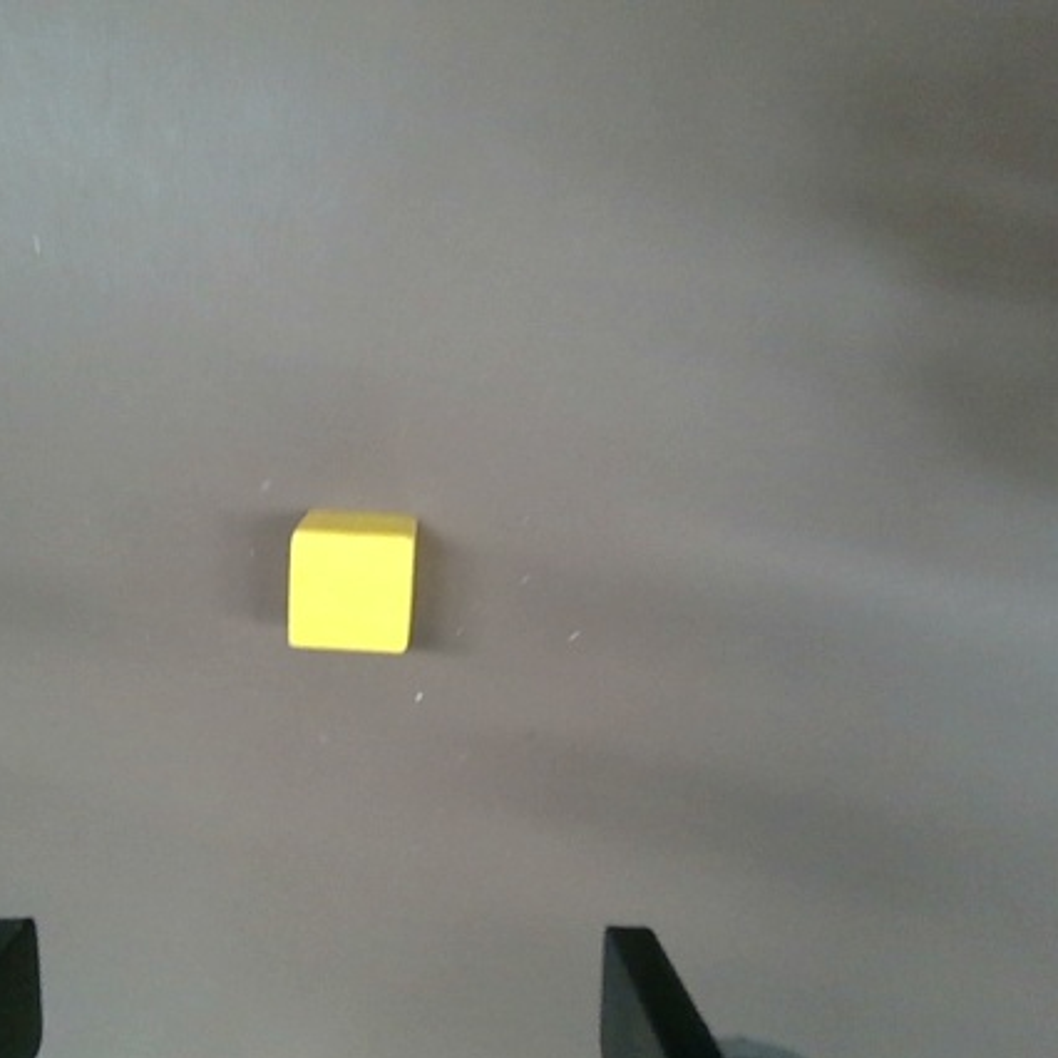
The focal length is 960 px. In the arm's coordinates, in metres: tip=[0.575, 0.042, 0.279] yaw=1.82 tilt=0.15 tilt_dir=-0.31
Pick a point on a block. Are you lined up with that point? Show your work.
Block: pixel (348, 582)
Where the gripper would land: (405, 611)
Offset right in the picture ≈ -0.023 m
Offset up in the picture ≈ 0.012 m
Picture right, in the arm's axes = (cos(yaw), sin(yaw)) = (cos(1.82), sin(1.82)) = (-0.247, 0.969)
Picture up, in the arm's axes = (-sin(yaw), cos(yaw)) = (-0.969, -0.247)
Move = offset right * picture right + offset up * picture up = -0.023 * (-0.247, 0.969) + 0.012 * (-0.969, -0.247) = (-0.006, -0.025) m
Goal = tip + move = (0.575, 0.042) + (-0.006, -0.025) = (0.569, 0.017) m
Distance to move = sqrt((-0.006)^2 + (-0.025)^2) = 0.026 m
Lined up (within 0.02 m)? 0.026 >= 0.02, so no
